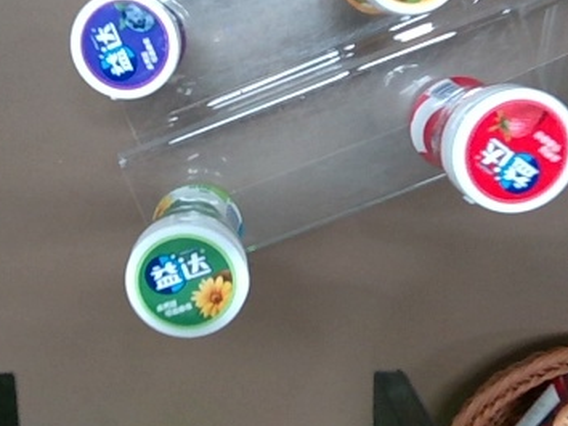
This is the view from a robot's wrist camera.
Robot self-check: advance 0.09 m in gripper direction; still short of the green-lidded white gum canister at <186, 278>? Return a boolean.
True
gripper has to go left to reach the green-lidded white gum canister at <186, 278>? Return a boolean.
True
